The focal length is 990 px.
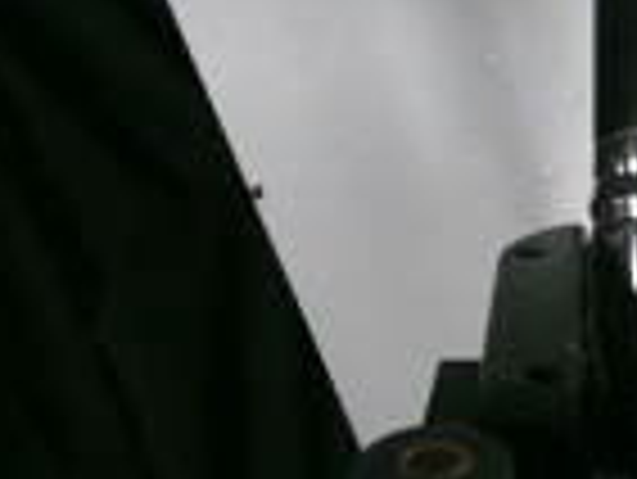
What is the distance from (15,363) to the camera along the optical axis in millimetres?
290

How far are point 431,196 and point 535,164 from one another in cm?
2.2

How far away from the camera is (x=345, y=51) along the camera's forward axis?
0.623ft

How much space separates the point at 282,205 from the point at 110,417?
11.9cm

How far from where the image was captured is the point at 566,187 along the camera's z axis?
0.586 ft

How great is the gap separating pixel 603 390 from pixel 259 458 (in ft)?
0.700

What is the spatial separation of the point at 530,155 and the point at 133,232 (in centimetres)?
13.7

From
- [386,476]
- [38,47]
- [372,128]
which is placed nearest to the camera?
[386,476]

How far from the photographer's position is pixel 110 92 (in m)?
0.282

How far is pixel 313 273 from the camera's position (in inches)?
8.04

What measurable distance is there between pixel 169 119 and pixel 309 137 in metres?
0.090

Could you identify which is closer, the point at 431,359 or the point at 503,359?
the point at 503,359

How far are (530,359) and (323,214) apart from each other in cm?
12.3

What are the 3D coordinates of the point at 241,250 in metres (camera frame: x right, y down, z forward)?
(-0.019, 0.003, 0.279)

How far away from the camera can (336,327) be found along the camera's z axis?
0.205 metres

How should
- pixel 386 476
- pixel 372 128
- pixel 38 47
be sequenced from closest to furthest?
pixel 386 476
pixel 372 128
pixel 38 47

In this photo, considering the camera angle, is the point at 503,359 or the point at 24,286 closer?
the point at 503,359

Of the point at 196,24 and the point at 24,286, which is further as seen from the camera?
the point at 24,286

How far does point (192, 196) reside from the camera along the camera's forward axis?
0.921ft

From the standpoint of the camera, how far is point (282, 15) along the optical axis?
193 mm

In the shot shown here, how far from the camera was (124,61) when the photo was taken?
28.0 centimetres

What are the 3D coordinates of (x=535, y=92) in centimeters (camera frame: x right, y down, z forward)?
(3.9, -2.7, 17.7)

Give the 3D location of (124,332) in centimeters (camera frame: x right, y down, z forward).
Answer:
(-5.1, 2.6, 29.1)
